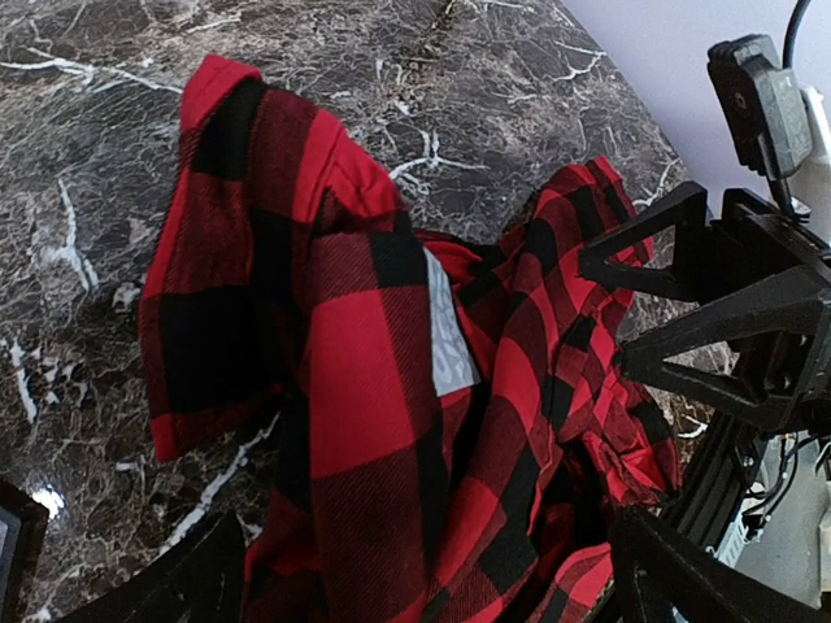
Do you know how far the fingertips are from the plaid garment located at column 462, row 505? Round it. Roughly 4 cm.
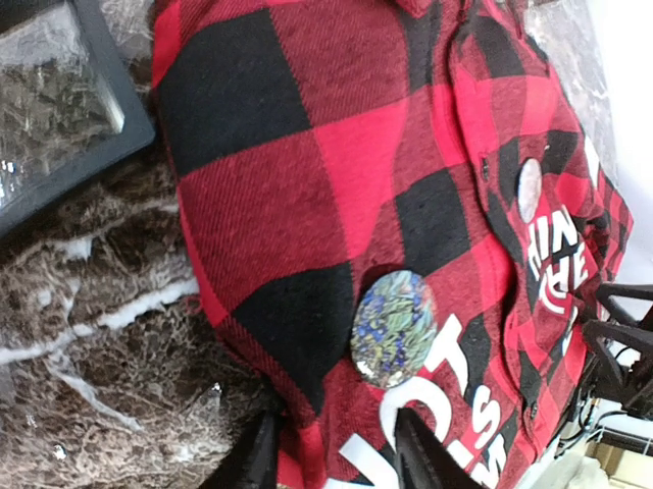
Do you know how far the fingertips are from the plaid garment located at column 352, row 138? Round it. Roughly 8 cm.
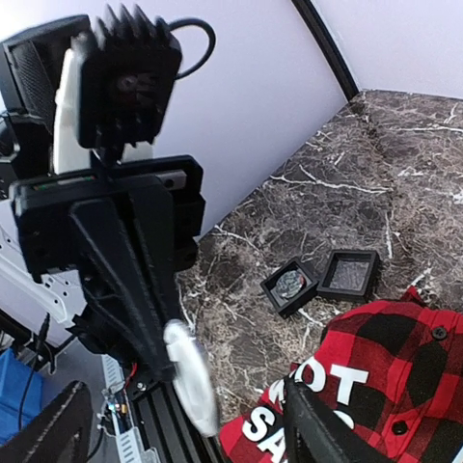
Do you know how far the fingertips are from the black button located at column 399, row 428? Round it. Roughly 20 cm.
